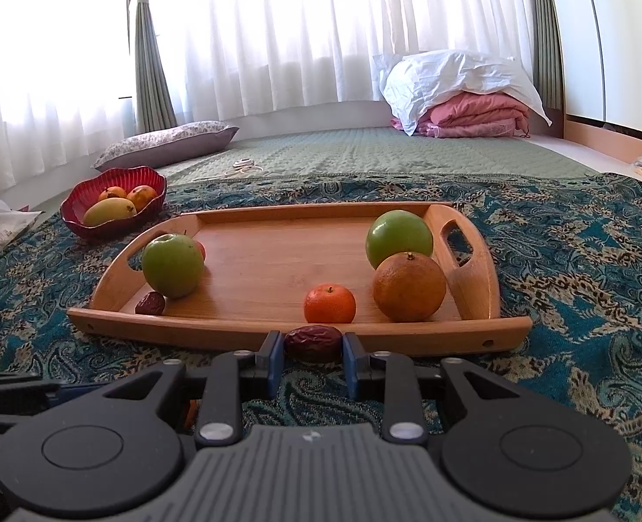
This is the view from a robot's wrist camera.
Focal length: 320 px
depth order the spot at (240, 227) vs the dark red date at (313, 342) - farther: the spot at (240, 227)
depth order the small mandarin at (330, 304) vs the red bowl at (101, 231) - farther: the red bowl
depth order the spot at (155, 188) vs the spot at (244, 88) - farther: the spot at (244, 88)
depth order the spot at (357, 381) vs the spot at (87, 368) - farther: the spot at (87, 368)
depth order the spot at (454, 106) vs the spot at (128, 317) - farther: the spot at (454, 106)
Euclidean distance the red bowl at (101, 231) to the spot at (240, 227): 25.7 centimeters
